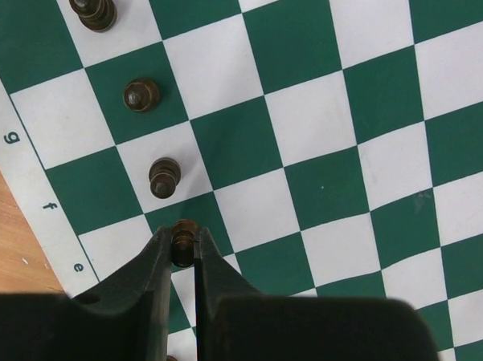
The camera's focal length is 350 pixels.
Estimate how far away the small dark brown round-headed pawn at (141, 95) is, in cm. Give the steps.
True span: about 1.4 cm
Opposite edges: (141, 78), (141, 111)
Apparent span = 111 - 78 = 33 px
Distance = focal length * true span / apparent span = 350 * 1.4 / 33 = 14.8 cm
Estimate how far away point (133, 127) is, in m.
0.165
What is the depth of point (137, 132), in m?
0.165
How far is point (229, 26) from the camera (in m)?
0.154
